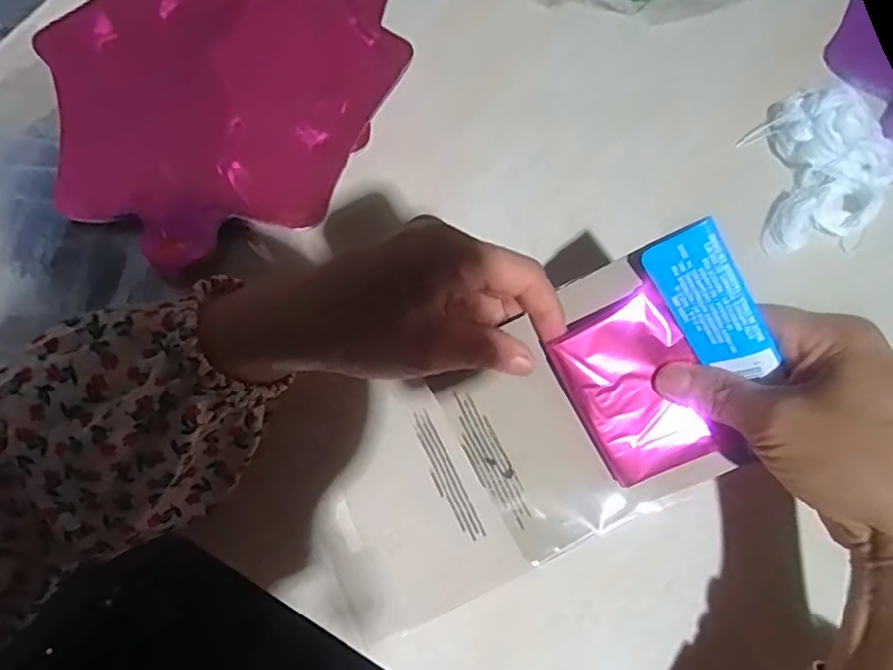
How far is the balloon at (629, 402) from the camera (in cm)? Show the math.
Opposite edges: (597, 313), (680, 466)
Physical size ≈ 8.1 cm
Size in the image = √((680 − 597)² + (466 − 313)²) = 174 px
Focal length ≈ 560 px
Depth = focal length × physical size ÷ size in the image = 560 × 8.1 ÷ 174 = 26.1 cm
